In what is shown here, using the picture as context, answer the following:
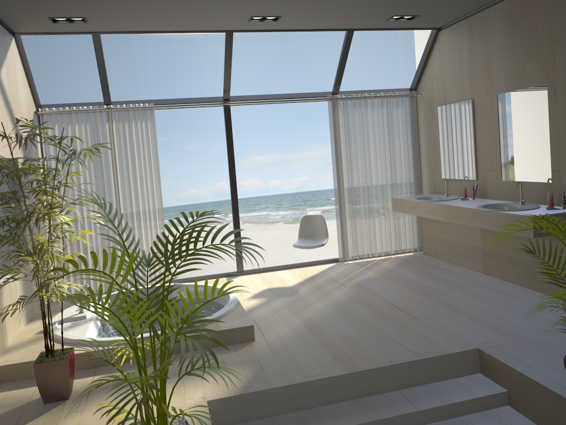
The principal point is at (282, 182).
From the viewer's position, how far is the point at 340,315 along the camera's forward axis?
4.20 m

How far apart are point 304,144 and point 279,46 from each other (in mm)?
3321

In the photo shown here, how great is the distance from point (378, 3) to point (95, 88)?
1208 centimetres

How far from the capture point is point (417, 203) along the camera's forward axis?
18.3 ft

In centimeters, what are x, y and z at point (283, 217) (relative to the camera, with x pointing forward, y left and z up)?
(1643, -1, -114)

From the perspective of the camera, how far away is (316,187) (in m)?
16.4

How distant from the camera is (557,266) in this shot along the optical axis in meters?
2.73

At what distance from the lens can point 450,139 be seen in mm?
5713

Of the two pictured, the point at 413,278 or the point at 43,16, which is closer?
the point at 43,16

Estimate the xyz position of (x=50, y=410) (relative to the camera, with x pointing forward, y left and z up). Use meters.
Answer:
(2.90, 1.38, -1.35)

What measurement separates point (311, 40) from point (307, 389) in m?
14.4

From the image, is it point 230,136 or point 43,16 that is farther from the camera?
point 230,136

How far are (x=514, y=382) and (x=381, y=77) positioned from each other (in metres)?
14.1

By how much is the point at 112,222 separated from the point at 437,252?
185 inches

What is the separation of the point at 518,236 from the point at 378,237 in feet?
6.39

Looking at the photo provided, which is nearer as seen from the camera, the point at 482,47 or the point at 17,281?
the point at 17,281

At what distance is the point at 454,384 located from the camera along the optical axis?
3193 mm

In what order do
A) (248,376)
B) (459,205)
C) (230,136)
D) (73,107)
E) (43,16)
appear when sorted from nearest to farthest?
(248,376) → (43,16) → (459,205) → (73,107) → (230,136)

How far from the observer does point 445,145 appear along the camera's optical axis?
229 inches

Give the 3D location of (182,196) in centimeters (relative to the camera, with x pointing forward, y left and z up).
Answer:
(1582, 326, -44)

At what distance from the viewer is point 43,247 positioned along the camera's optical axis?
111 inches

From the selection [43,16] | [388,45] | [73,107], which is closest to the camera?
[43,16]

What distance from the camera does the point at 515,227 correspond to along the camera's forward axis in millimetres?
4042
